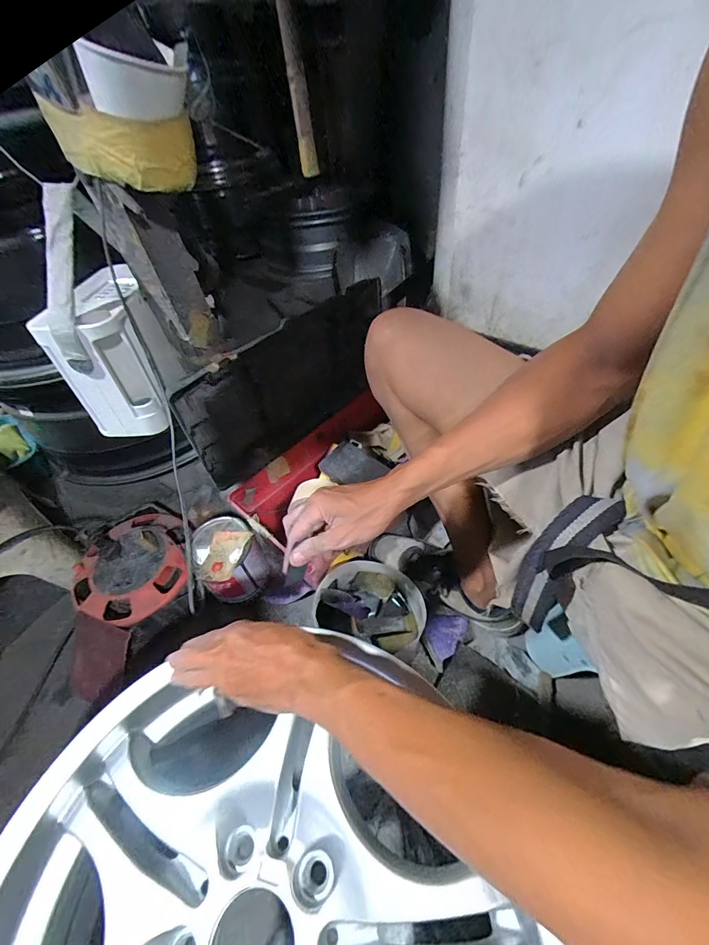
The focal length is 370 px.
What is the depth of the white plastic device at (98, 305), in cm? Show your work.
Opposite edges: (43, 185), (157, 434)
Real size: about 34.3 cm
Size in the image = sqrt((157 - 43)^2 + (434 - 185)^2) = 274 px
Distance from the camera = focal length * real size / size in the image = 370 * 34.3 / 274 = 46.3 cm
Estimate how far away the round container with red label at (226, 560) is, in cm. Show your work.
Opposite edges: (229, 516), (229, 603)
Real size: about 14.6 cm
Size in the image = 603 - 516 = 87 px
Distance from the camera = focal length * real size / size in the image = 370 * 14.6 / 87 = 62.1 cm
